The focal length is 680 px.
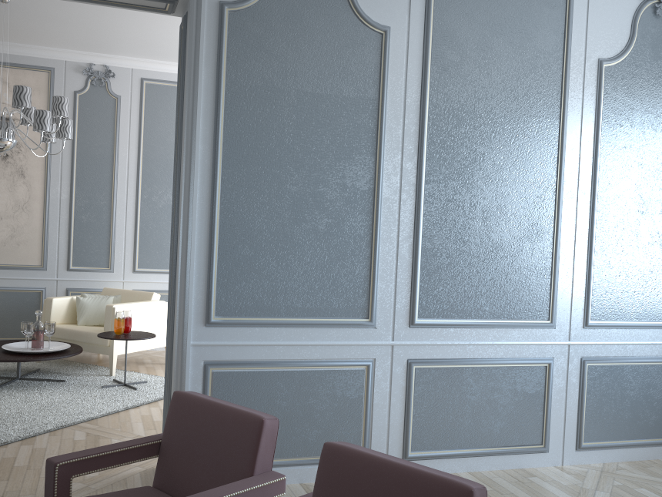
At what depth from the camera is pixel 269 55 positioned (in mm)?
3096

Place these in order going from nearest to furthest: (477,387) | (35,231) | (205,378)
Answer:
(205,378)
(477,387)
(35,231)

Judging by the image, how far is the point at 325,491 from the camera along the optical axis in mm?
1737

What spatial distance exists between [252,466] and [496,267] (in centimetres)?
196

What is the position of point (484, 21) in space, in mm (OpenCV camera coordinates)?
(769, -1135, 3449)

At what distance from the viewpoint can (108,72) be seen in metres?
6.31

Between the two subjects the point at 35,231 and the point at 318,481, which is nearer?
the point at 318,481

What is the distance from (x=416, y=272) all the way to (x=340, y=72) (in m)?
1.03

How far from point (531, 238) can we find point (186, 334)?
183 cm

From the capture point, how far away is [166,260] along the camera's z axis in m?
6.53

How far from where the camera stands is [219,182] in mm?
3034

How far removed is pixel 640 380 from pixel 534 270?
936 mm

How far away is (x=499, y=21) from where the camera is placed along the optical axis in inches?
137

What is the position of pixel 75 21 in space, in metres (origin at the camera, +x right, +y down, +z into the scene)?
(-1.98, -1.76, 5.26)

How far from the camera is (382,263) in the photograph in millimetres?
3308

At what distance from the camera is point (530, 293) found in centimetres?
359

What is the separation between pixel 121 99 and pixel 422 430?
14.6 feet

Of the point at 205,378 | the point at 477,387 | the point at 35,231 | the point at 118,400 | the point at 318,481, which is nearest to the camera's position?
the point at 318,481

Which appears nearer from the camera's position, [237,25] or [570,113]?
[237,25]

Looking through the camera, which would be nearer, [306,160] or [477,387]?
[306,160]

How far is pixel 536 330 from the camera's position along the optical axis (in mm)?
3606

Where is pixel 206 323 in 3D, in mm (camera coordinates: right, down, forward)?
(-555, 333, 3034)

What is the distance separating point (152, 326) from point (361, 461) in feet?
14.0
